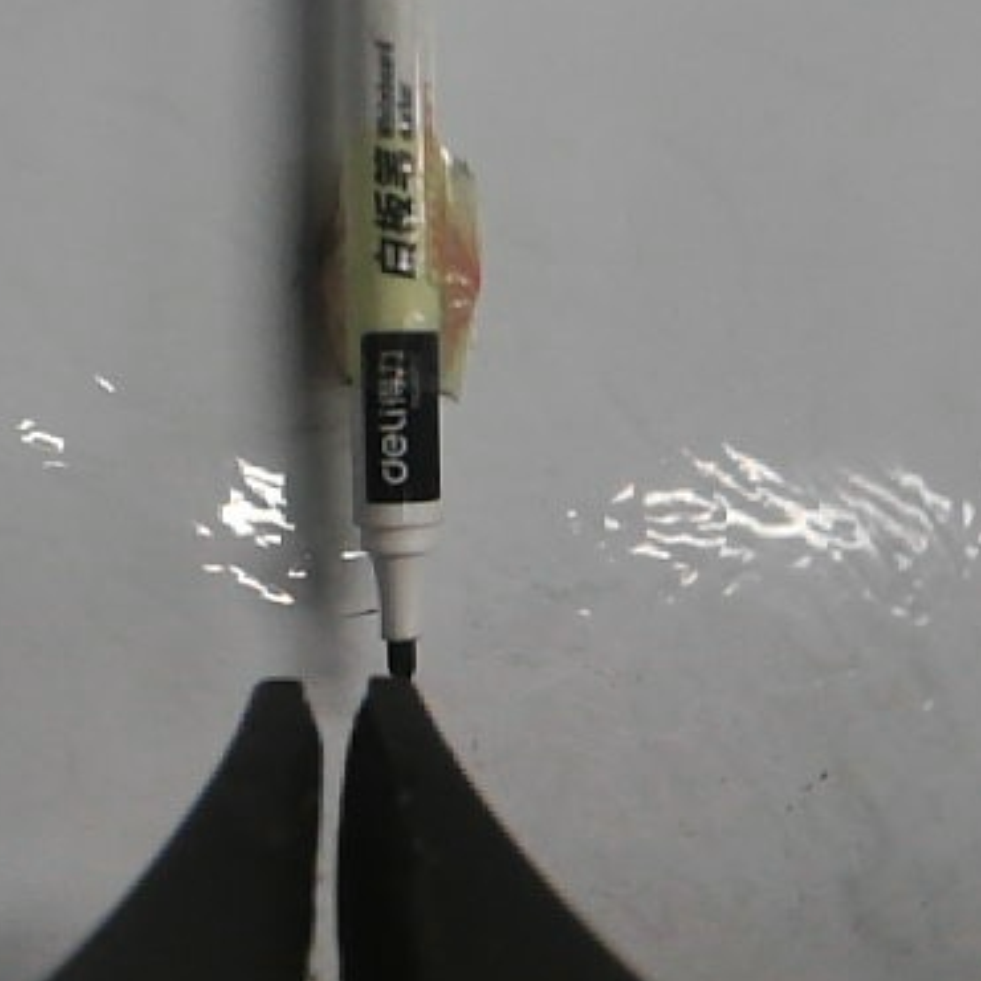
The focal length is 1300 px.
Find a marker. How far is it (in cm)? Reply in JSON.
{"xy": [396, 316], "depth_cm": 21.2}
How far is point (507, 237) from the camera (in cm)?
24.5
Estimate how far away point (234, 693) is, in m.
0.229
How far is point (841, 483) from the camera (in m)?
0.264
